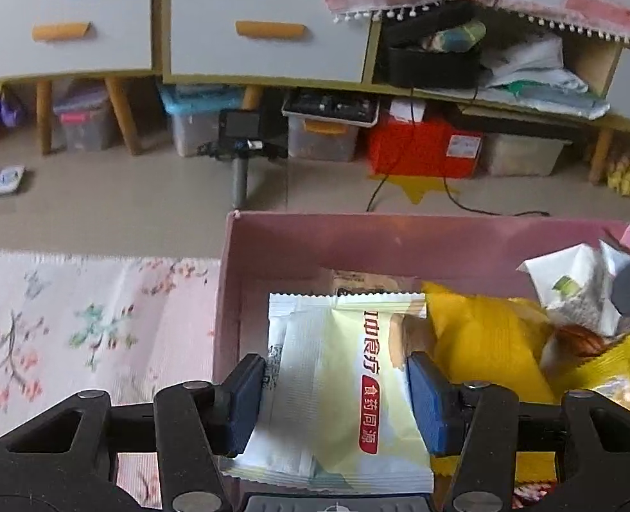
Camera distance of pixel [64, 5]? 68.9 centimeters
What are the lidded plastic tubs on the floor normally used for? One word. Storage
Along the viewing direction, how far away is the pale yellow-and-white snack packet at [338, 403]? 13.3 centimeters
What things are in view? A gripper, a pink box of wrapped packets, a floral cloth, a cabinet with white drawers, plastic tubs, a red box and some black cables are in view.
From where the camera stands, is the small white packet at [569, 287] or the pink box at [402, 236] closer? The small white packet
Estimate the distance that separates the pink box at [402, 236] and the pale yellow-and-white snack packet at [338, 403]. 13.2 centimeters
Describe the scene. A black gripper with blue pads is around a pale yellow-and-white packet with red Chinese lettering, at a pink box that also holds yellow and white packets. A floral cloth lies to the left of the box. Behind it is a cabinet with white drawers and wooden legs, with plastic tubs and a red box underneath.
